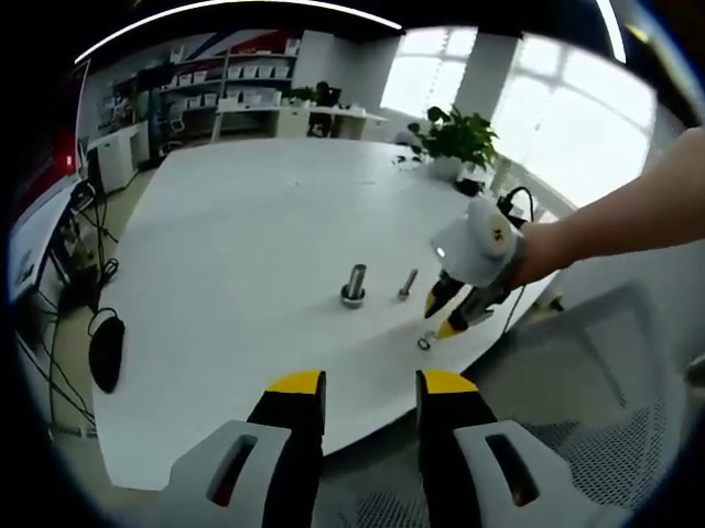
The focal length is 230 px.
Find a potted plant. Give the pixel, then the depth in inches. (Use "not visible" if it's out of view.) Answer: (457,138), 33.4in
